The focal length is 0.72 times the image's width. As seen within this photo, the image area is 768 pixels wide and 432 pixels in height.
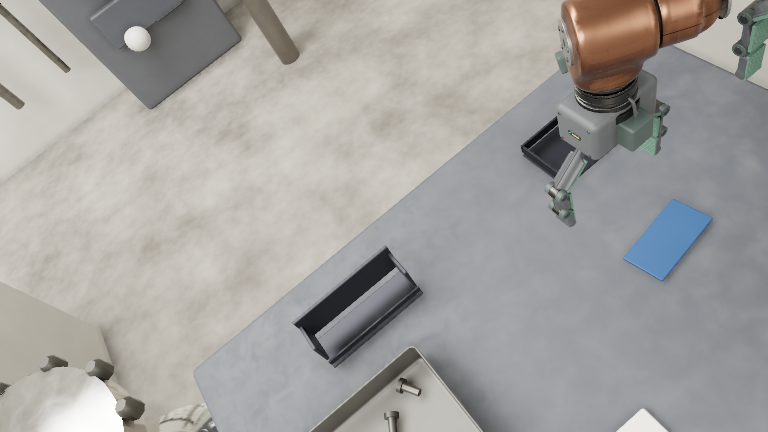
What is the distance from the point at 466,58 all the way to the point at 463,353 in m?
1.69

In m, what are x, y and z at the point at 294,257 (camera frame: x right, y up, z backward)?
(-0.326, -0.151, -2.039)

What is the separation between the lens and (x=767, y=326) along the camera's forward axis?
695 mm

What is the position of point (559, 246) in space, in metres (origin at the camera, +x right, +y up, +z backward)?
(0.264, -0.046, -0.844)

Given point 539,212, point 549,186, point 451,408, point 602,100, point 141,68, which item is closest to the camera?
point 602,100

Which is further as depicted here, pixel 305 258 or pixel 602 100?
pixel 305 258

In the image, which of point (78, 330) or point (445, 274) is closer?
point (445, 274)

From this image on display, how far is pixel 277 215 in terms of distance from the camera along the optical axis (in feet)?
7.14

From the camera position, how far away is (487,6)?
238.5cm

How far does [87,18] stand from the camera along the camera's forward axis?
2430 millimetres

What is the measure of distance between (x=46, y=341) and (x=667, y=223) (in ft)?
6.04

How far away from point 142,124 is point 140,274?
0.91 metres

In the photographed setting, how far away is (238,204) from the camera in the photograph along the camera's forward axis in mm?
2281

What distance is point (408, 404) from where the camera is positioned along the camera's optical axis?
79.5 centimetres

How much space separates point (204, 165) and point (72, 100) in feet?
3.34

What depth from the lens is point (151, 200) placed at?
2482mm

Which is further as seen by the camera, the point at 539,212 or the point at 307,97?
the point at 307,97

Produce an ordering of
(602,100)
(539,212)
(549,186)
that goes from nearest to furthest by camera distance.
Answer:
(602,100) → (549,186) → (539,212)

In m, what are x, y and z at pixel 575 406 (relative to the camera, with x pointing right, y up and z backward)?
(0.247, -0.245, -0.722)

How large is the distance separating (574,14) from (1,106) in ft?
10.07

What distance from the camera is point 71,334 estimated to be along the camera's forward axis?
1.96 meters

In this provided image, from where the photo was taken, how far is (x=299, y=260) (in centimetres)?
202.4

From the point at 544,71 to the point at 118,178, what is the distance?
1.97 m
